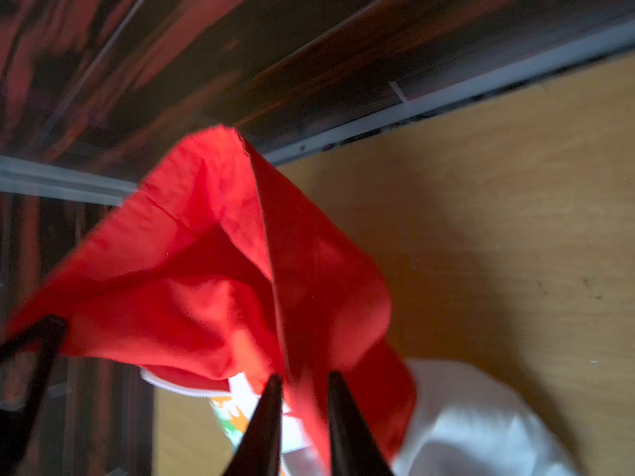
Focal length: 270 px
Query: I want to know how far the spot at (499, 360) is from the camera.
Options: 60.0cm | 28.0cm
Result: 28.0cm
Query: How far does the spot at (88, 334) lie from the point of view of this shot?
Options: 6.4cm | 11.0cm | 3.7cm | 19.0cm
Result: 19.0cm
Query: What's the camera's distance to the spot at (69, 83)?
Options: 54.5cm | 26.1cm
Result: 26.1cm
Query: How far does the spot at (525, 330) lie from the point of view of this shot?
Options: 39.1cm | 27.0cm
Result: 27.0cm
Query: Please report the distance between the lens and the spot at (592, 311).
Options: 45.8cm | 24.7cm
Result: 24.7cm
